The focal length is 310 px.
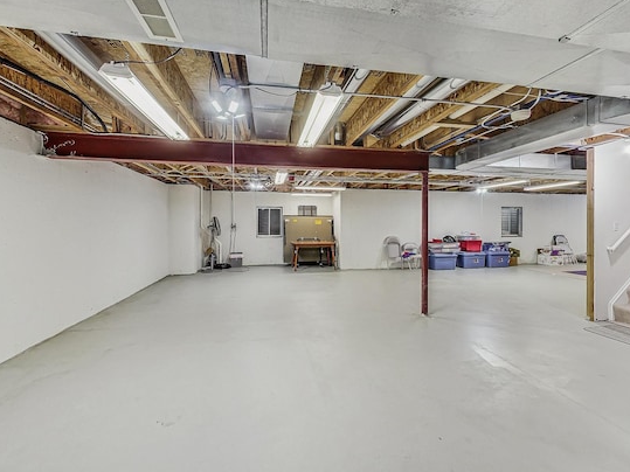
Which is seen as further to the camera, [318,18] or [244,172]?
[244,172]

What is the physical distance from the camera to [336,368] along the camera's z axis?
2791mm

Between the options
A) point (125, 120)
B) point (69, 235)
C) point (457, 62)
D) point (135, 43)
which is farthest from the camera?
point (69, 235)

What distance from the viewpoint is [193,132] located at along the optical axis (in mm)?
3759

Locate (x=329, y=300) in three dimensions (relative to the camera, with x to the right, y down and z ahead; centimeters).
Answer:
(25, 111, 527)

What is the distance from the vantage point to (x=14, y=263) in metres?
3.13

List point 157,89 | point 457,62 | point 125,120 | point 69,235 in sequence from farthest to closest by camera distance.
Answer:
point 69,235 → point 125,120 → point 157,89 → point 457,62

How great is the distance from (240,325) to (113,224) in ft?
9.24

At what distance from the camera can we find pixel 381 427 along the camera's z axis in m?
1.96

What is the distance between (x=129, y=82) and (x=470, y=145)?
14.0 feet

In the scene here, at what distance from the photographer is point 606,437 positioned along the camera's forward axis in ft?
5.95

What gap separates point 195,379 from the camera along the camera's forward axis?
2.63 meters

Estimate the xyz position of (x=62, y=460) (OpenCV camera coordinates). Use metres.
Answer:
(-1.37, 1.23, 1.74)

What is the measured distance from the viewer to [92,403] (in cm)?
230

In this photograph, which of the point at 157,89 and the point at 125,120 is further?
the point at 125,120

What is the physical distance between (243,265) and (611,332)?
8087 mm

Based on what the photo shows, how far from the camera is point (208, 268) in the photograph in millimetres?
8802

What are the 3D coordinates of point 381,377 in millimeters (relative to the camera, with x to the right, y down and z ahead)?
(568, 1200, 2605)

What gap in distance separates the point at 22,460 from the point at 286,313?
3026mm

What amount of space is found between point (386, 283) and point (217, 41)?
613 cm

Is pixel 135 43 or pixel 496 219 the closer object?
pixel 135 43

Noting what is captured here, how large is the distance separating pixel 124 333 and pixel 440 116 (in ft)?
13.8

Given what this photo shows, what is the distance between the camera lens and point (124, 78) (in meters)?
1.91
